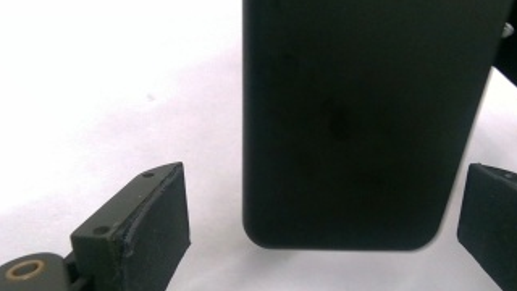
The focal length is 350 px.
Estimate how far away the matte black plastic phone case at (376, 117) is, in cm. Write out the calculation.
Real span ≈ 7.4 cm
Endpoints: (244, 117), (472, 117)
Apparent span = 472 - 244 = 228 px
Distance = focal length * real span / apparent span = 350 * 7.4 / 228 = 11.4 cm
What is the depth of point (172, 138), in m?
0.185
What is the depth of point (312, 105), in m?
0.109
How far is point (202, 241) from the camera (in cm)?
16.1
